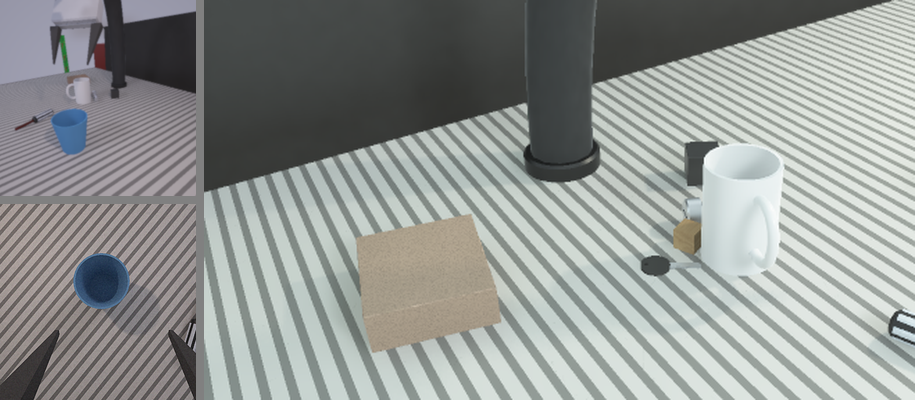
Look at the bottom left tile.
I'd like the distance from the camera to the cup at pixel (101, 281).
34.5 centimetres
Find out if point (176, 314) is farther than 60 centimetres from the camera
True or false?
false
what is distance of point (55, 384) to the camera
34.6 centimetres
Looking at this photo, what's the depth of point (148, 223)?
34.8 centimetres
